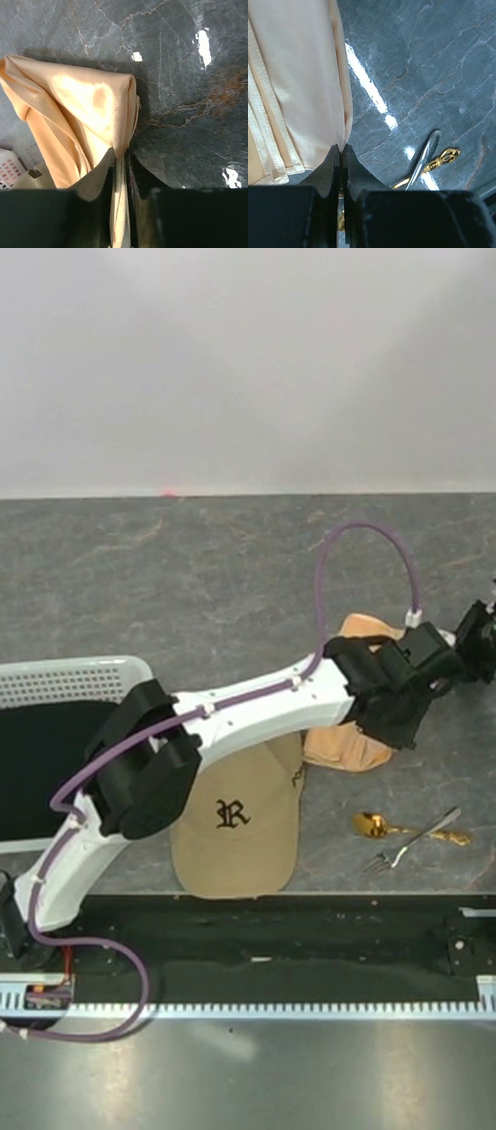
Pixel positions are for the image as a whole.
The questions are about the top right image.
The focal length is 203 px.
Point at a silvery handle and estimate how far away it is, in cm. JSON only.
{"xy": [424, 157], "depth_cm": 22.7}
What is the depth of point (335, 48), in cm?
16.3
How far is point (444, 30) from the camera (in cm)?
18.1
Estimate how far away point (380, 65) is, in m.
0.183
